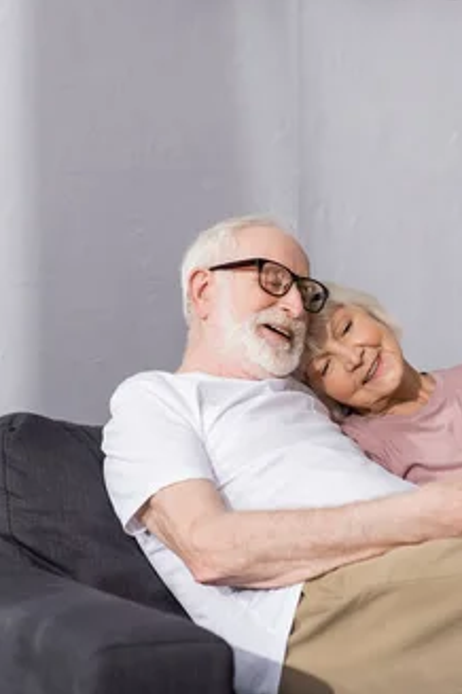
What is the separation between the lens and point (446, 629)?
182 cm

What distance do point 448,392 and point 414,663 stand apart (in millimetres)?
759

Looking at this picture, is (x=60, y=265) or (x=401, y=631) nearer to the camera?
(x=401, y=631)

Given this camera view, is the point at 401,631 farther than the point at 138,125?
No

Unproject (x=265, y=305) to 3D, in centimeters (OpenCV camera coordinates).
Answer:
(5, -6, 230)

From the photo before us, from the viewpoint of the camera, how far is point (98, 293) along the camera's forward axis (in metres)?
2.96

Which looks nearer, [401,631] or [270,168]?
[401,631]

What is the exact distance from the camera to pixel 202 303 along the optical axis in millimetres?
2336

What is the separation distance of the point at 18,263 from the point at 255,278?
0.70 metres

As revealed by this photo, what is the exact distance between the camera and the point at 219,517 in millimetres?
1951

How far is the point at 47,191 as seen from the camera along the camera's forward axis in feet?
9.50

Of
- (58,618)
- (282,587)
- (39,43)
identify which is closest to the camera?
(58,618)

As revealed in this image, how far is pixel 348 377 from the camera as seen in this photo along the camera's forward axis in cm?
243

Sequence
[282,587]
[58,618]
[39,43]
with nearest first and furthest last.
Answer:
[58,618]
[282,587]
[39,43]

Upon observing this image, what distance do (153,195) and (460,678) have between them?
58.4 inches

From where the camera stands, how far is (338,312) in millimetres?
2482

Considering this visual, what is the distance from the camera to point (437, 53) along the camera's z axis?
3.45m

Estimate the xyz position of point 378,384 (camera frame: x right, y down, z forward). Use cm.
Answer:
(24, 6, 245)

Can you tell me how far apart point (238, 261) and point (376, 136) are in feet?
3.70

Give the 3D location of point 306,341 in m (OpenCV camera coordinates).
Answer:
(0.12, -0.01, 2.43)

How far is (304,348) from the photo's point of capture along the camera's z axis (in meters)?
2.40

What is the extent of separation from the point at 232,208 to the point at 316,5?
1.64ft

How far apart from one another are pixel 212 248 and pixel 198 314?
0.34 feet
